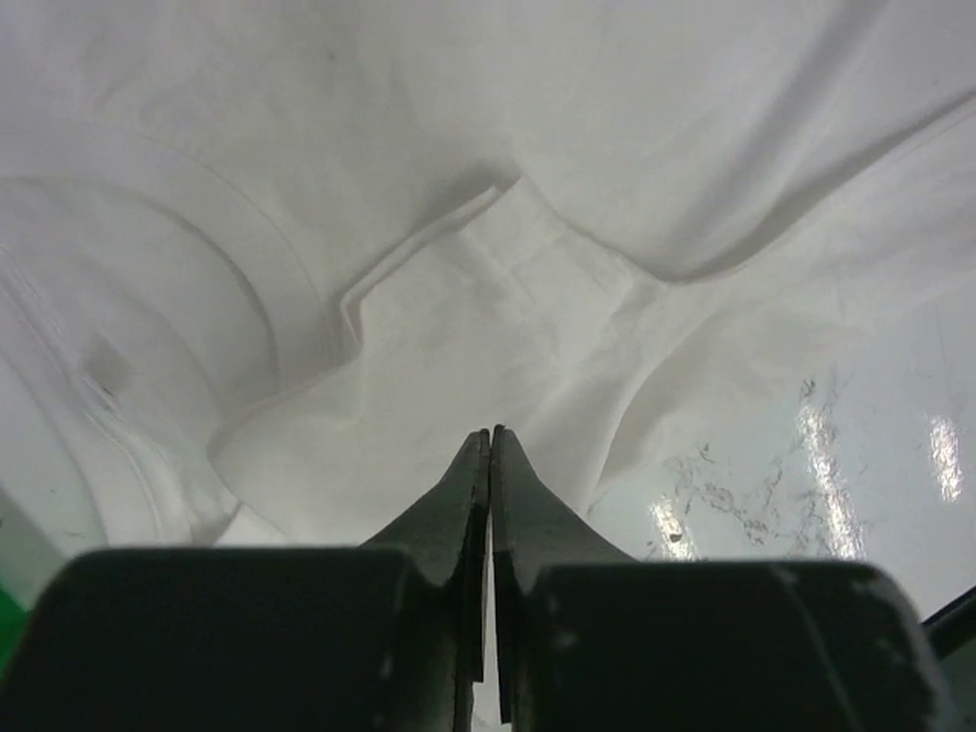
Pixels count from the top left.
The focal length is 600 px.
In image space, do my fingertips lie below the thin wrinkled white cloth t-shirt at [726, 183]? Yes
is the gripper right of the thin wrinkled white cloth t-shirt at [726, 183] No
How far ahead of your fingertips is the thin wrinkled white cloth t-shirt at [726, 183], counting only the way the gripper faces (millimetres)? 137 mm
